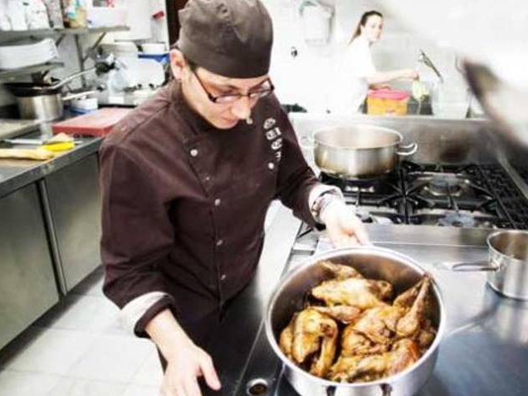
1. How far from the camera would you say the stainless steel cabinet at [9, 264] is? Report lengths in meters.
2.56 m
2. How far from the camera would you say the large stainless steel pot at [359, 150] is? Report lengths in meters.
1.89 m
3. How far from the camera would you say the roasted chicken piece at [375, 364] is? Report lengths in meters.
1.05 m
